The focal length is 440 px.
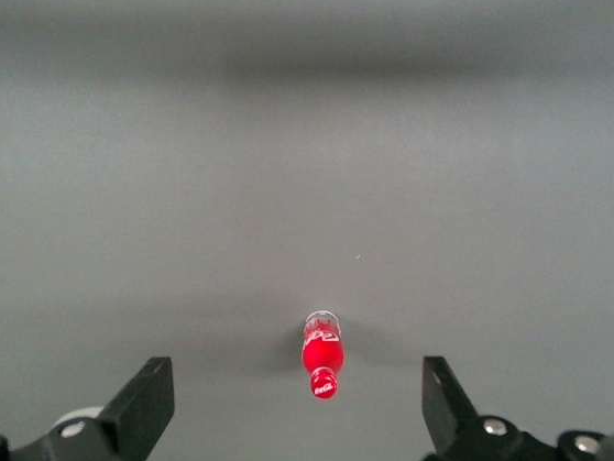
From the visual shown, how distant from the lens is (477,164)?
0.605m

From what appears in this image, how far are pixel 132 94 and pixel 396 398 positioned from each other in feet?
1.893

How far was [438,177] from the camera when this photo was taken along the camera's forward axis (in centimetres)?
61.0

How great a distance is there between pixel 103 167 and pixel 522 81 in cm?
59.4

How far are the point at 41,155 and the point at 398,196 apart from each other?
0.502 m

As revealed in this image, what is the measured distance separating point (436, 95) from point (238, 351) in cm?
46.3

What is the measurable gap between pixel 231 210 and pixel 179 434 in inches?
13.68

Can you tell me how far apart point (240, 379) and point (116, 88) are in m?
0.448

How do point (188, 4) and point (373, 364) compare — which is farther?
point (373, 364)

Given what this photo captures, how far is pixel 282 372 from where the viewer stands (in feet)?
2.128

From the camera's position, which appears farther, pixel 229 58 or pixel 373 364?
pixel 373 364

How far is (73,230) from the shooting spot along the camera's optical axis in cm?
63.3

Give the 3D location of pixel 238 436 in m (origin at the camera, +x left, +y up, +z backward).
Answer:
(0.102, -0.306, -0.669)

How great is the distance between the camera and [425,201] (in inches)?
24.18

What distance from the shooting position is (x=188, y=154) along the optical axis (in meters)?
0.616

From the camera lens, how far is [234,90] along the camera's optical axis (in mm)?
603

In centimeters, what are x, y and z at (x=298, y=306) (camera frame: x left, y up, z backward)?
(1.2, -11.0, -63.6)

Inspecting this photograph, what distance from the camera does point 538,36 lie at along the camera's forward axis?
1.914 ft

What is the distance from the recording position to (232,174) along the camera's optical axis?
0.618 m

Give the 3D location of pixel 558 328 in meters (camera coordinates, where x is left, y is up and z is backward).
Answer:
(-0.365, -0.142, -0.631)
